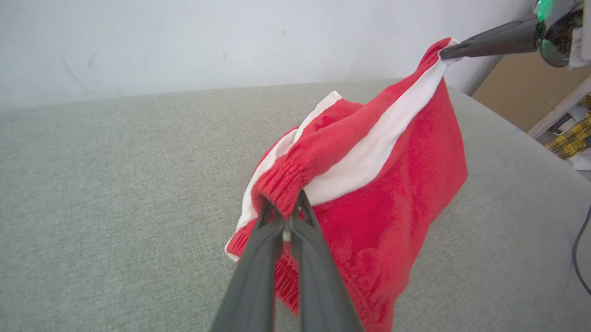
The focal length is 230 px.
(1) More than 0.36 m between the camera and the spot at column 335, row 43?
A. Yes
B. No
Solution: A.
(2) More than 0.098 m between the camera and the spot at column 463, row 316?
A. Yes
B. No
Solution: A.
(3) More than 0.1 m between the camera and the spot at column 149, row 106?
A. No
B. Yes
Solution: B.
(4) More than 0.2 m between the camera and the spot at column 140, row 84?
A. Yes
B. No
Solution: A.
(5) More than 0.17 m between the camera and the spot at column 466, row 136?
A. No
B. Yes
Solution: B.
